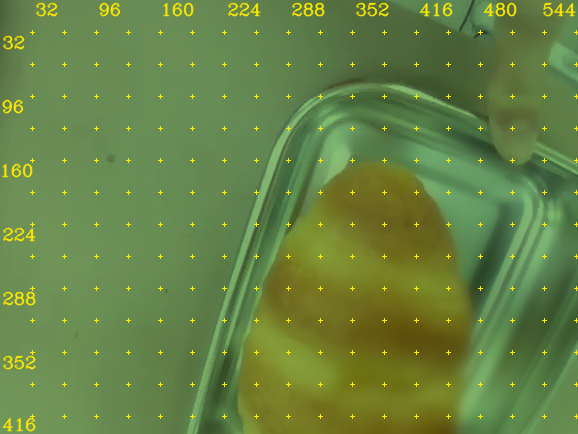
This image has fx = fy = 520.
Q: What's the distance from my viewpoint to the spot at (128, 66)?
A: About 7.7 inches.
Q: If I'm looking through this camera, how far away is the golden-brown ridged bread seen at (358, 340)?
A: About 3.6 inches.
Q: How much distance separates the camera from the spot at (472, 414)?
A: About 8.6 inches.
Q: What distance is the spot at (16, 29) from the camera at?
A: About 7.6 inches.
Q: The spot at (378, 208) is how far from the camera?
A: About 3.8 inches.
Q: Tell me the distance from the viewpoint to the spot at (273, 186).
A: About 6.2 inches.
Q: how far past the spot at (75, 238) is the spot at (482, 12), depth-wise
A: About 28.2 inches.
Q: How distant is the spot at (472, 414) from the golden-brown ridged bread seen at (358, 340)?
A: About 6.3 inches.
